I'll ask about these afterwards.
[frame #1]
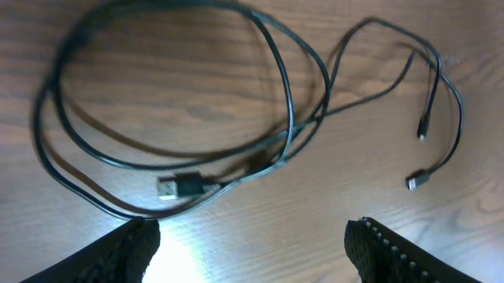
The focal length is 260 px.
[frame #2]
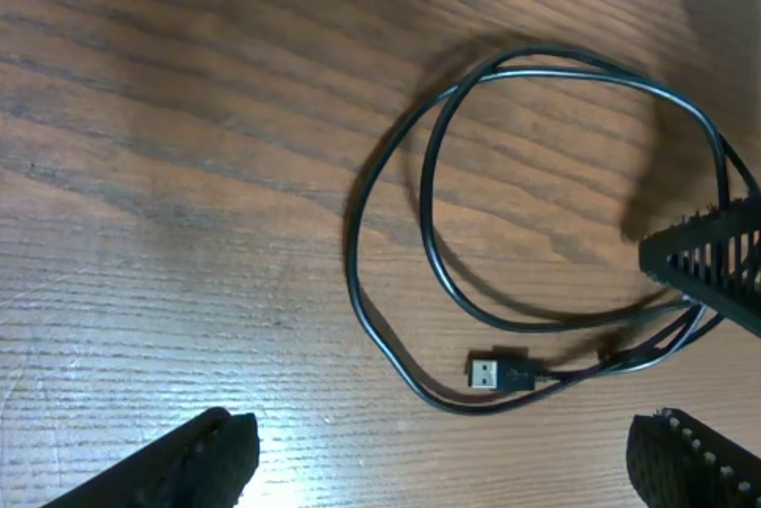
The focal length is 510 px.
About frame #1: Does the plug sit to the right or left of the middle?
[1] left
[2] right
2
